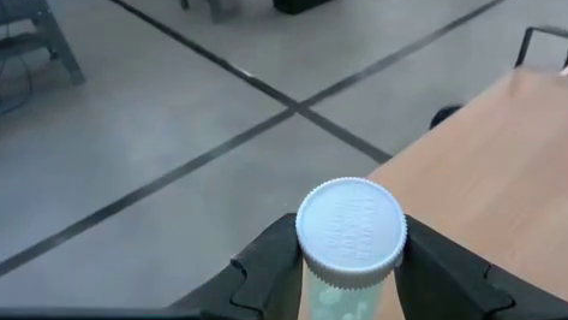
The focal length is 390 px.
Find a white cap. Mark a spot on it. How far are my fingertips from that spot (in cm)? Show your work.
Where the fingertips would meet: pixel (354, 233), depth ≈ 11.0 cm
White cap: pixel (350, 229), depth ≈ 9.0 cm
Forward = object depth - fingertip depth = 9.0 - 11.0 = -2.0 cm
Right of the fingertips ≈ -0.3 cm
Down from the fingertips ≈ -0.4 cm
Distance = √(forward² + right² + down²) = √((-2.0)² + (-0.3)² + (-0.4)²) = 2.1 cm
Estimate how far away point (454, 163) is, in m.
0.233
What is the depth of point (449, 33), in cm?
262.1
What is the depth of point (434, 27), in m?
2.703
